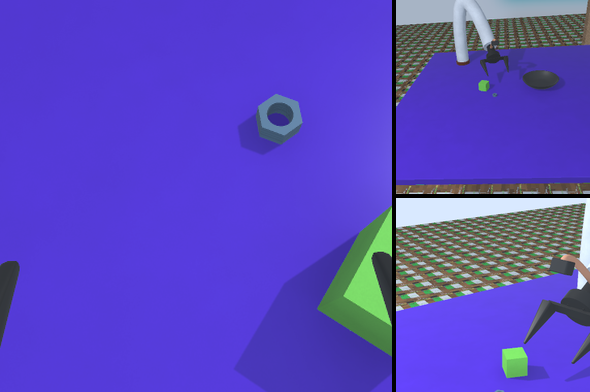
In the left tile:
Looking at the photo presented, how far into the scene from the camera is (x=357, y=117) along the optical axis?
0.24 metres

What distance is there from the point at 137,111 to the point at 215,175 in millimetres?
51

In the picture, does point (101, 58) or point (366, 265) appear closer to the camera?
point (366, 265)

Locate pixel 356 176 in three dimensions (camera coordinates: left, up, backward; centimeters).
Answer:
(-7.5, 0.9, -22.6)

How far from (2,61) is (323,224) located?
179mm

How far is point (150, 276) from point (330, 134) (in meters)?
0.11

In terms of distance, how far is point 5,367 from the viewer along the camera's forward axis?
20.0 centimetres

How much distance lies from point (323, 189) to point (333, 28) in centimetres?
9.1

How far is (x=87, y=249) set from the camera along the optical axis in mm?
216

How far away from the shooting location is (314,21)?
10.07 inches

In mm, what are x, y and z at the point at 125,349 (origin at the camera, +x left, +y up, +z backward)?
(29, -64, -202)

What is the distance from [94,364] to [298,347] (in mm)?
85

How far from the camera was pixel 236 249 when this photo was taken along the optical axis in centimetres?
21.5

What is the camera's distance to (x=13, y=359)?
0.20 metres

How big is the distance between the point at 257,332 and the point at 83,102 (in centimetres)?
13.7

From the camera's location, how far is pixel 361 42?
25.1 centimetres

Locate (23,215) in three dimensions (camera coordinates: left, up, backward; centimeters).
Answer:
(7.9, -0.9, -22.2)

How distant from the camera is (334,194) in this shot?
0.22 meters

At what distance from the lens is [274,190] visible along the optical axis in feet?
0.74
